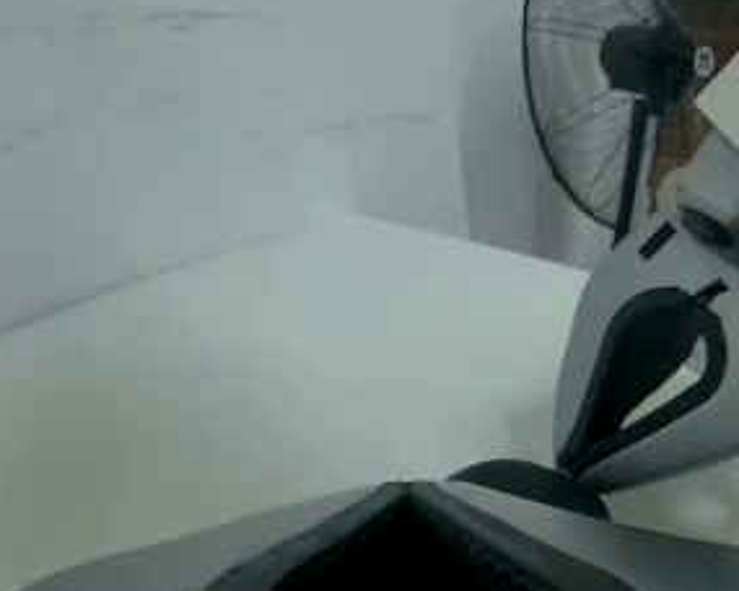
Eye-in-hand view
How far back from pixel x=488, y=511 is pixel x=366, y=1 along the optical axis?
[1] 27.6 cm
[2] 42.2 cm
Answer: [2]
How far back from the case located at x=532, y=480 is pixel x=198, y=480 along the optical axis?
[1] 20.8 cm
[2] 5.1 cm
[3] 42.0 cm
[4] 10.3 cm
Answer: [2]
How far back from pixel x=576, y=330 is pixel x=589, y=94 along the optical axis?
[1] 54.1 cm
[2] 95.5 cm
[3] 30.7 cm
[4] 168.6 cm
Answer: [1]
